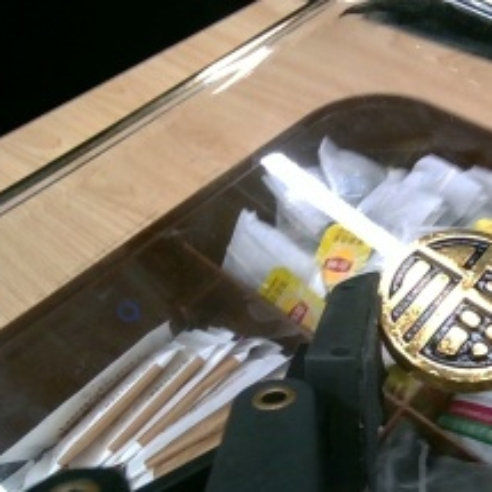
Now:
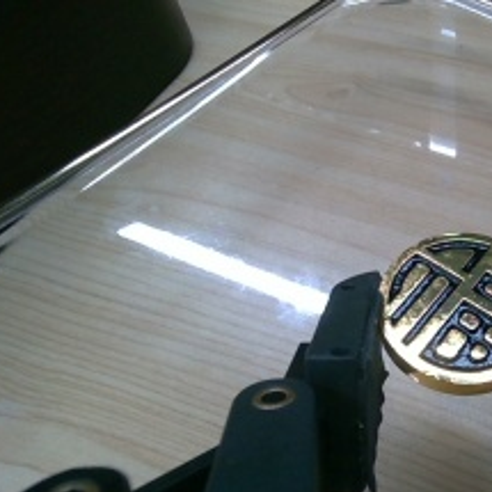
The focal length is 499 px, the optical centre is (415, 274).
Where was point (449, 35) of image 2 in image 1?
out of view
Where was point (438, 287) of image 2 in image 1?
moved
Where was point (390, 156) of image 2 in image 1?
out of view
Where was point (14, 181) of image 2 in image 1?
out of view
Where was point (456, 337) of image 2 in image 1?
moved
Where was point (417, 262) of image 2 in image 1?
moved
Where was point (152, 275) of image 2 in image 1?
out of view
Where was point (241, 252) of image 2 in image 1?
out of view
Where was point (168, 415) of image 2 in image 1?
out of view
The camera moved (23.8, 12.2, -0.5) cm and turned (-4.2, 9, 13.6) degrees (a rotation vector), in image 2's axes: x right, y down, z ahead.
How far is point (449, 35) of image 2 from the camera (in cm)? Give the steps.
Match in image 1: out of view, so can't triangulate
Estimated depth ≈ 23.8 cm
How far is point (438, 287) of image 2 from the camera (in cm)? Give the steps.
Match in image 1: it moved, so can't triangulate
Estimated depth ≈ 9.5 cm
